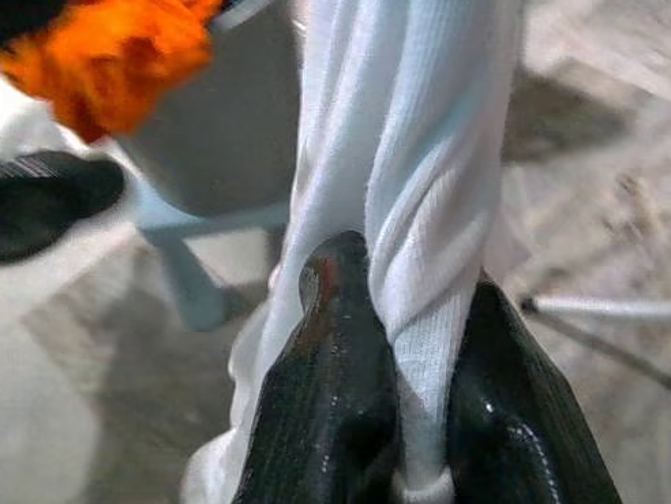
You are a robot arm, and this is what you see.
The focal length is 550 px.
A string stretched from the point at (647, 396) to the point at (347, 290) would measure 93.1 cm.
Relative to the camera, the point at (347, 290) sits at a depth of 6.8 cm.
The distance from the camera to the point at (647, 396) comes out to 83.9 cm.
